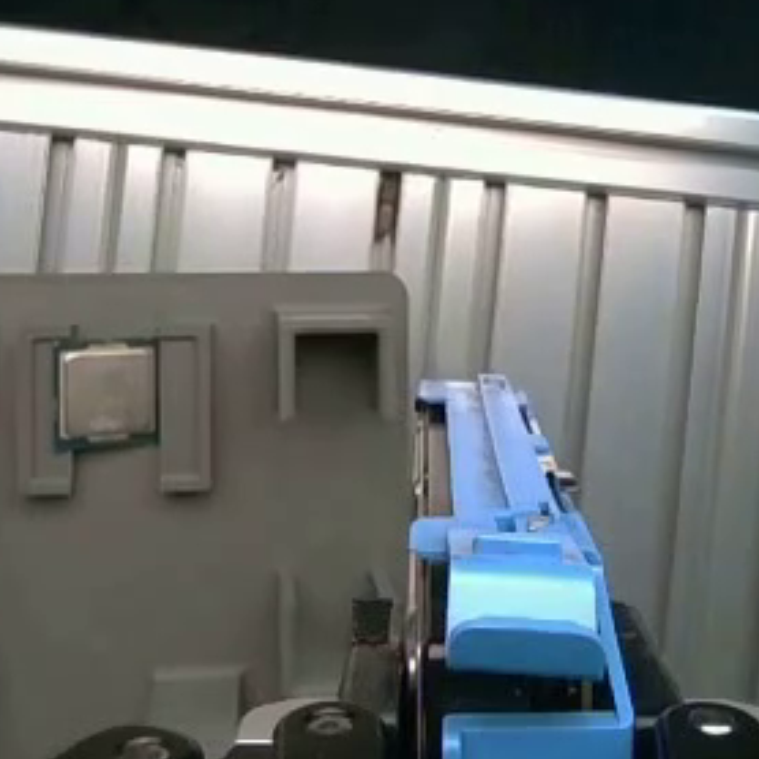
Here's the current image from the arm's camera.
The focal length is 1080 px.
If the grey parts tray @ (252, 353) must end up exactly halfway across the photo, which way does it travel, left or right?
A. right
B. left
A.
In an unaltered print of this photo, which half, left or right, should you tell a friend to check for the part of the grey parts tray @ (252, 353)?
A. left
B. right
A.
